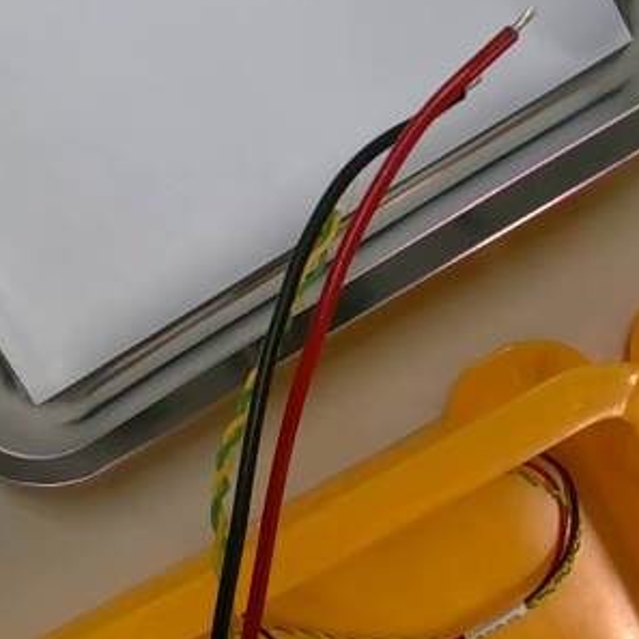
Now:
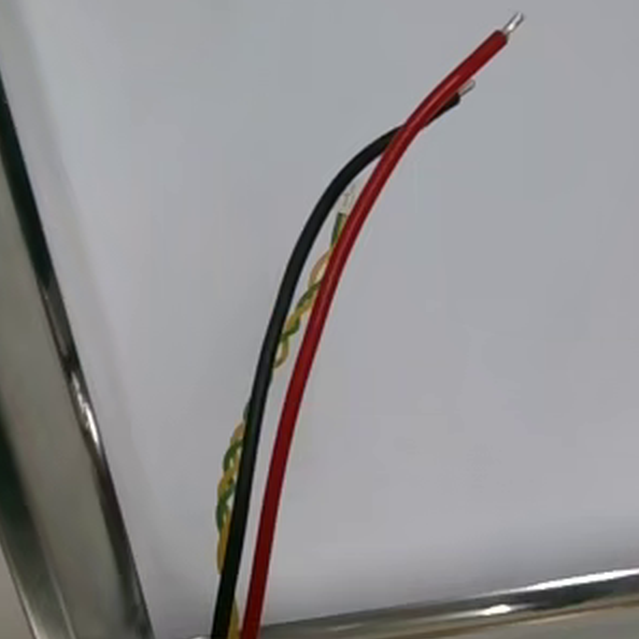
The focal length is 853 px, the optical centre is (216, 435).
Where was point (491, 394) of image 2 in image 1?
[210, 77]
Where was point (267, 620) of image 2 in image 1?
[120, 352]
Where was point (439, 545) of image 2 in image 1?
[227, 227]
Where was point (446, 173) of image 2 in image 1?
out of view
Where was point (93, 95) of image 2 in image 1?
out of view
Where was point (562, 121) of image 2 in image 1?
out of view
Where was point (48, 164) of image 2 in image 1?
out of view
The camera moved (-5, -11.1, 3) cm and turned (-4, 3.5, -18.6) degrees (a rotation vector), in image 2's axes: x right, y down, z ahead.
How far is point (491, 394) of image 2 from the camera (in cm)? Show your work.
In image 1: (210, 77)
Lens distortion: small
Corrected for the turn = (210, 77) rotated by (4, -3.5, 18.6) degrees = (286, 16)
Shift in y = 16 - 394 = -378 px
Pixels from centre = 16 - 435 = -419 px
Depth = (focal length × move down - pixels from centre × move ahead) / shift = (853 × (-11.1) - (-419) × 3) / (-378) = (-9468.3 - (-1257)) / (-378) = -8211.3 / (-378) = 21.7 cm
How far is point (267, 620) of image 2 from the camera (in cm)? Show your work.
In image 1: (120, 352)
Lens distortion: small
Corrected for the turn = (120, 352) rotated by (4, -3.5, 18.6) degrees = (108, 256)
Shift in y = 256 - 620 = -364 px
Pixels from centre = 256 - 435 = -179 px
Depth = (focal length × move down - pixels from centre × move ahead) / shift = (853 × (-11.1) - (-179) × 3) / (-364) = (-9468.3 - (-537)) / (-364) = -8931.3 / (-364) = 24.5 cm
